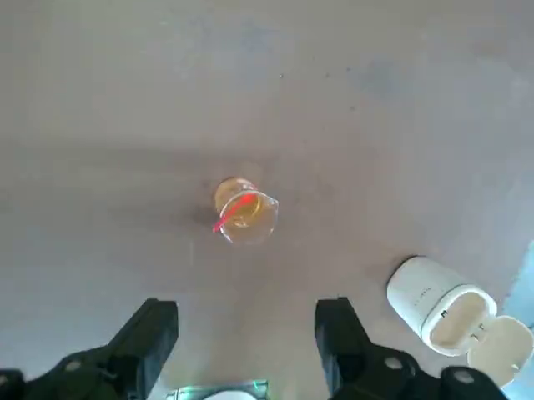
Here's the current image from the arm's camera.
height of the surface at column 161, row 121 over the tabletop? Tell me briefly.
It's 0 mm up.
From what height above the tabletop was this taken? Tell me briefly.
The camera is at 484 mm.
